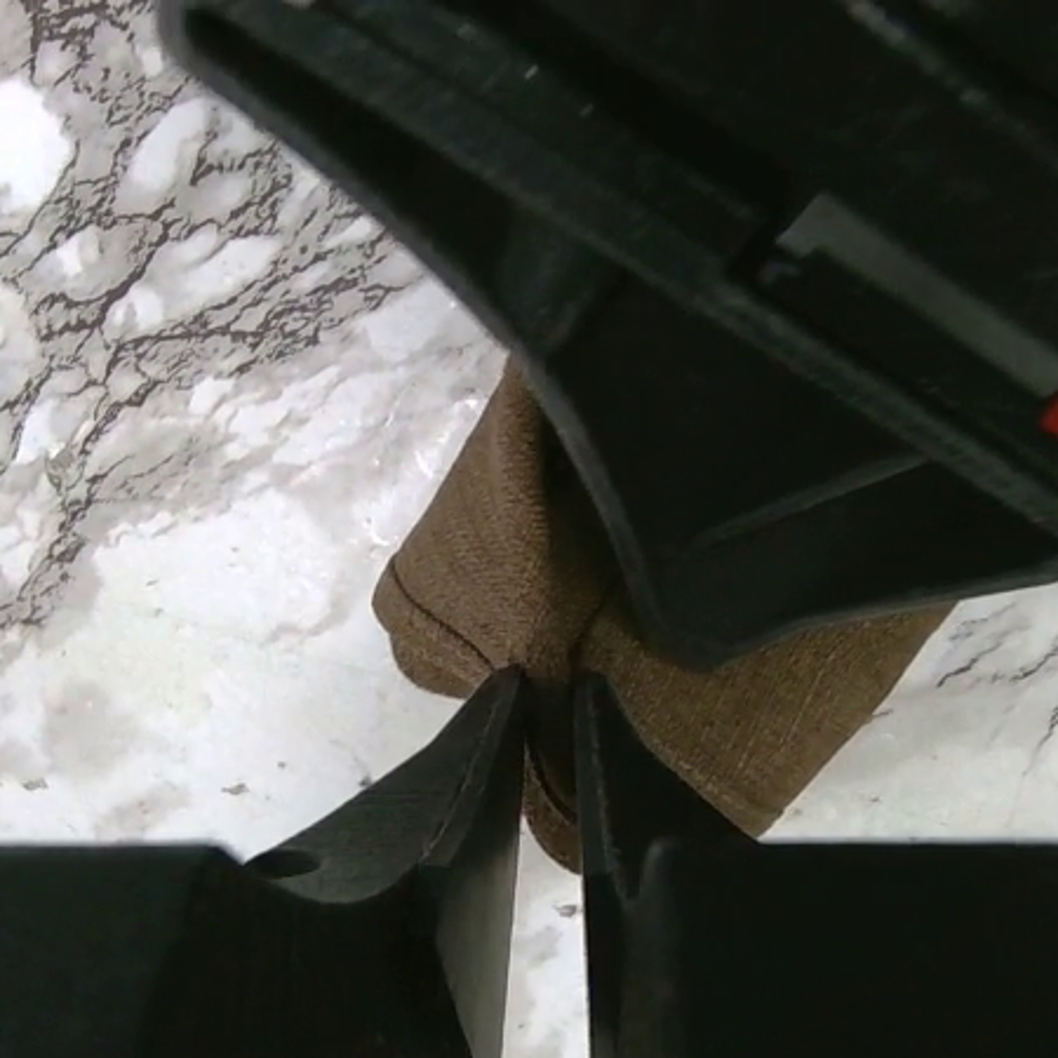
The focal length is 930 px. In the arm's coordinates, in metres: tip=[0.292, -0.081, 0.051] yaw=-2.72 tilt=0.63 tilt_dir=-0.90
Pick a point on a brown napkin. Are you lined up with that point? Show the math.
Brown napkin: pixel (501, 581)
Spot straight below the gripper: (549, 692)
Offset right in the picture ≈ -0.007 m
Offset up in the picture ≈ 0.019 m
Picture right, in the arm's axes = (cos(yaw), sin(yaw)) = (cos(-2.72), sin(-2.72)) = (-0.912, -0.409)
Picture up, in the arm's axes = (-sin(yaw), cos(yaw)) = (0.409, -0.912)
Move = offset right × picture right + offset up × picture up = -0.007 × (-0.912, -0.409) + 0.019 × (0.409, -0.912) = (0.014, -0.014) m
Goal = tip + move = (0.292, -0.081) + (0.014, -0.014) = (0.306, -0.095) m
Distance to move = √(0.014² + (-0.014)²) = 0.01980 m
Lined up (within 0.02 m)? 0.01980 < 0.02, so yes
